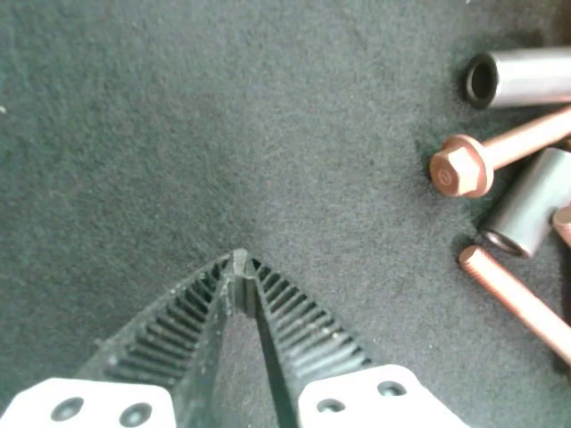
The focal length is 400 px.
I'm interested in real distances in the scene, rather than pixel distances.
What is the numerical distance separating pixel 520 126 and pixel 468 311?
65mm

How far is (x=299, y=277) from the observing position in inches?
5.11

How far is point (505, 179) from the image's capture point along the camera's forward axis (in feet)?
0.450

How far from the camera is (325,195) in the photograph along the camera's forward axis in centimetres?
12.9

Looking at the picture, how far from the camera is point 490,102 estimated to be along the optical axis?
0.422 feet

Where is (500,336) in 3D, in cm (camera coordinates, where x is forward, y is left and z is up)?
(13.9, -7.4, -4.2)

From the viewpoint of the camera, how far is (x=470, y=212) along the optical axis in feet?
0.446

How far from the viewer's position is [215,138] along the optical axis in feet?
0.407

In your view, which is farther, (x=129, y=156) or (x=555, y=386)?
(x=555, y=386)

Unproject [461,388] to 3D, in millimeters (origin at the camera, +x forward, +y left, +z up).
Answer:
(138, -60, -59)

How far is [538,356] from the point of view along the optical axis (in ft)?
0.465

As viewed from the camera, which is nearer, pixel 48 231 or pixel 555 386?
pixel 48 231

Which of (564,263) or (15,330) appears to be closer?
(15,330)

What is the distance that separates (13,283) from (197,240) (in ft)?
0.180

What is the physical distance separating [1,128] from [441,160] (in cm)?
13.2

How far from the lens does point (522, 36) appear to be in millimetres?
135

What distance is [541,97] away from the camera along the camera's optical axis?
0.425 feet

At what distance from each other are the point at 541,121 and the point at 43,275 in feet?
0.534

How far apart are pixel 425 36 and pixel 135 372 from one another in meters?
0.126

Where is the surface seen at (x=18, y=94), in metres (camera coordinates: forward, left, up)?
(0.117, 0.077, 0.035)
